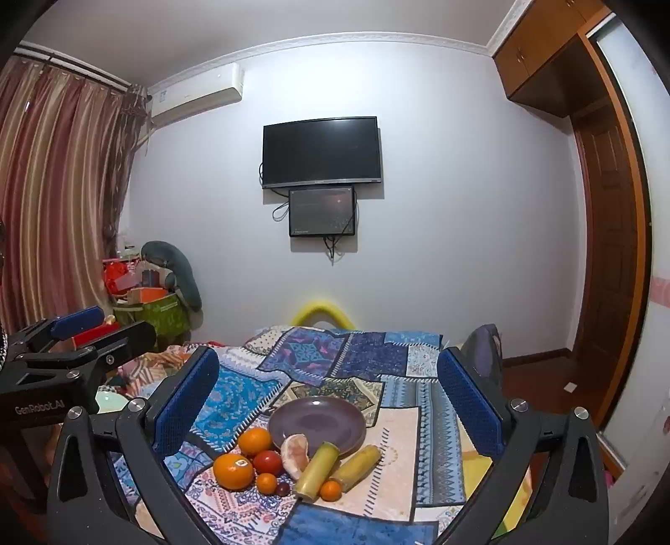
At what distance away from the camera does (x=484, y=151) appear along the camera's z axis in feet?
4.407

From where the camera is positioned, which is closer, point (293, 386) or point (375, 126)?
point (293, 386)

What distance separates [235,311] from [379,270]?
1008 mm

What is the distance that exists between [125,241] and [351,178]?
6.047ft

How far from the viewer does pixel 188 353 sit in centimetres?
105.3

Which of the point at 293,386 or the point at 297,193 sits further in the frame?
the point at 297,193

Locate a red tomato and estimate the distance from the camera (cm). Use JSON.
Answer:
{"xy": [267, 462], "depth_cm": 33.3}

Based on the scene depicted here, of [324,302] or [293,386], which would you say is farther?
[324,302]

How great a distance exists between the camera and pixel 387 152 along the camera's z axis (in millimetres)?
1442

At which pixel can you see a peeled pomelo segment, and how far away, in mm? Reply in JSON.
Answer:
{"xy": [293, 455], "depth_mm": 354}

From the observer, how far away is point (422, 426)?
1.454 feet

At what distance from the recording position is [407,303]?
5.138 ft

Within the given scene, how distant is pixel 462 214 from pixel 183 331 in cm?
206.4

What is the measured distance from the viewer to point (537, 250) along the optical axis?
4.551 ft

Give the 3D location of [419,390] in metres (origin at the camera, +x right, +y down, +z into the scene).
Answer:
(0.236, 0.288, 0.593)

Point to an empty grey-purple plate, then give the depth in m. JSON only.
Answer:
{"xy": [317, 420], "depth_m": 0.488}

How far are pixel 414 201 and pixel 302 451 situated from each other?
4.765 ft

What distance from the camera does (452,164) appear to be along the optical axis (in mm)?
1394

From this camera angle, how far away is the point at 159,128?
5.268 feet

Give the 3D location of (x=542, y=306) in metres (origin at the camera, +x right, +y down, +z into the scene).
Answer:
(1.611, 0.212, 1.439)
